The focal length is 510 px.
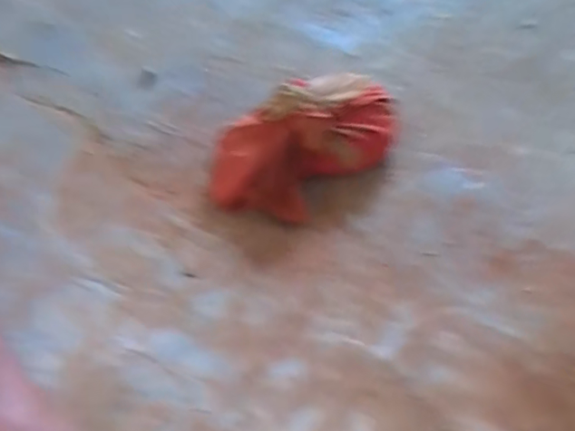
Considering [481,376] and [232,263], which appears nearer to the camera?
[481,376]

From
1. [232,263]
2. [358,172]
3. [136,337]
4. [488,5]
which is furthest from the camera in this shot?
[488,5]

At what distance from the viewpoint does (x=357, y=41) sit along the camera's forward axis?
828mm

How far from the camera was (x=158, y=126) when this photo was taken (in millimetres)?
705

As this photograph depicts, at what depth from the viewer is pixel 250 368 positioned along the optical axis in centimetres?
48.4

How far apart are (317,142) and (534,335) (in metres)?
0.306

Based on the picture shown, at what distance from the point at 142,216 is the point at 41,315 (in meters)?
0.158

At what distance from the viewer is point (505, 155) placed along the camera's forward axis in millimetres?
677

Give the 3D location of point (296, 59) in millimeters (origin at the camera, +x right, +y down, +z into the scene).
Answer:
(14, -246, 803)

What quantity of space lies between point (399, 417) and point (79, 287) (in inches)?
13.76

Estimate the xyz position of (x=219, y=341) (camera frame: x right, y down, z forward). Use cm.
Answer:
(-6.6, 12.4, 50.1)

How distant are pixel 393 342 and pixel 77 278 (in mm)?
340

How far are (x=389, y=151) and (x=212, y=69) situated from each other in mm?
328

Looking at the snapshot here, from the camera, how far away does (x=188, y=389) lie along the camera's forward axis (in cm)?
46.8

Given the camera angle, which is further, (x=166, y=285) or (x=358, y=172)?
(x=358, y=172)

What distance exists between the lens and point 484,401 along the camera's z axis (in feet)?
1.525

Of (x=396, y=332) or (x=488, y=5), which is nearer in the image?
(x=396, y=332)

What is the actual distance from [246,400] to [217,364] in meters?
0.045

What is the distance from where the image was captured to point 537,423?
0.453 m

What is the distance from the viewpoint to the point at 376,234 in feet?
1.892

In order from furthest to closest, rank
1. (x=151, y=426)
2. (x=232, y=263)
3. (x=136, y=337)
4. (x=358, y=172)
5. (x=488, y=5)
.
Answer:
(x=488, y=5) > (x=358, y=172) > (x=232, y=263) > (x=136, y=337) > (x=151, y=426)

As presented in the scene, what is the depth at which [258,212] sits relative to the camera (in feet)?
1.926

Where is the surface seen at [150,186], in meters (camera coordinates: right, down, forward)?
(-0.175, -0.037, 0.650)
